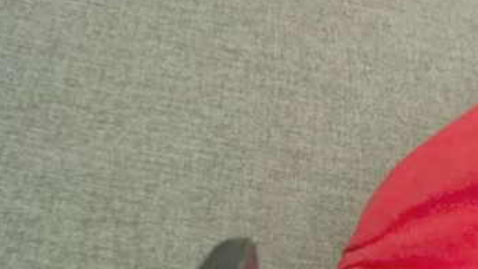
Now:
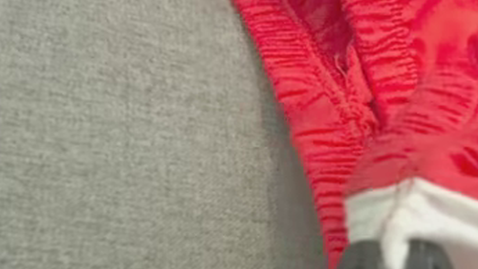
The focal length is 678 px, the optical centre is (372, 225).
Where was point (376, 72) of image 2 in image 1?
out of view
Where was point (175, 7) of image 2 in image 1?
[446, 101]
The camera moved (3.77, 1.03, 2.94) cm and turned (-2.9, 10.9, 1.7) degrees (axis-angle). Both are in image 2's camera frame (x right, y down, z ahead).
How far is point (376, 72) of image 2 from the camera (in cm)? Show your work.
Same point in image 1: out of view, so can't triangulate
Estimated depth ~ 19.4 cm
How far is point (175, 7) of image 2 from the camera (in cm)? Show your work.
Same point in image 1: (446, 101)
Lens distortion: small
Corrected for the turn = (446, 101) rotated by (2.9, -10.9, -1.7) degrees = (312, 65)
Parallax in x = 312 - 175 = 137 px
Pixels from centre = 312 - 372 = -60 px
Depth = (focal length * move right - pixels from centre * move ahead) / parallax = (678 * 3.77 - (-60) * 2.94) / 137 = (2556.06 - (-176.4)) / 137 = 2732.46 / 137 = 19.9 cm
